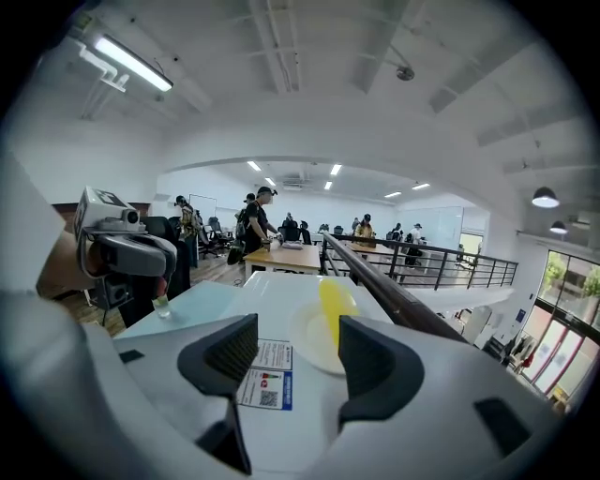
What is the depth value of point x=353, y=170? Tell me briefly. -> Estimated at 4.41 m.
Measure the straight-line distance from point x=353, y=170 to point x=280, y=262. Tell me briefly. -> Around 4.57 m.
what is distance of point x=408, y=134 to the camera
Tell me briefly. -> Estimated at 1.70 m.
how much further back is point x=370, y=198 compared to point x=222, y=247
Tell me briefly. -> Roughly 1.56 m.
Tell me the distance from the viewpoint to point x=336, y=219. Tell me briefly. -> Maybe 5.86 m.
